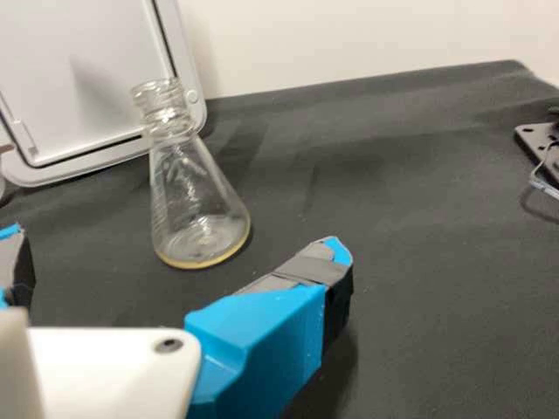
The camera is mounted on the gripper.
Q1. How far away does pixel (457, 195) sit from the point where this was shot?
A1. about 33.0 centimetres

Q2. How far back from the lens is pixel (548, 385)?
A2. about 18.3 centimetres

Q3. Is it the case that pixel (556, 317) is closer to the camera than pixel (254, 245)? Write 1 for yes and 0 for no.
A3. 1

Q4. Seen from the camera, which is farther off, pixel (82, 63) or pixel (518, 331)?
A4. pixel (82, 63)

